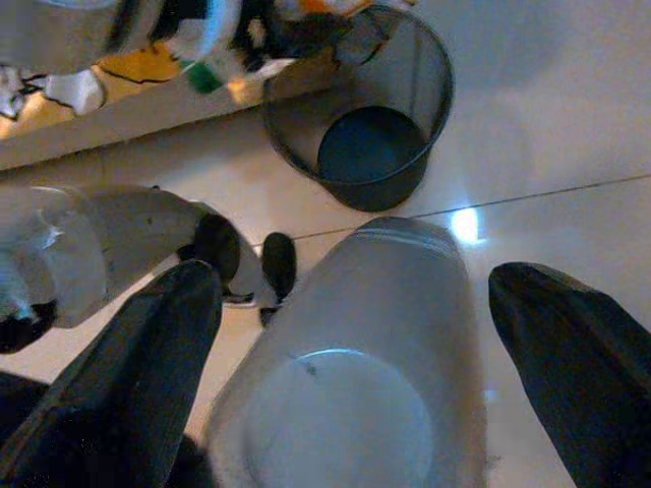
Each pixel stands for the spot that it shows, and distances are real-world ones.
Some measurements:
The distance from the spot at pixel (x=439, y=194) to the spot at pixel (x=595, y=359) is 0.630 m.
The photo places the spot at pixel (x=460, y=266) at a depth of 0.220 m.
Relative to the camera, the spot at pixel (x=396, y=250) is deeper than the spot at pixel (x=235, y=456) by 0.072 m.
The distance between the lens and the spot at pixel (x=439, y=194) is 0.672 m.
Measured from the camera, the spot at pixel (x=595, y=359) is 0.065 m away.
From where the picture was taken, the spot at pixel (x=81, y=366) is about 0.064 m away.
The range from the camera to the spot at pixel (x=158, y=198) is 0.334 m.
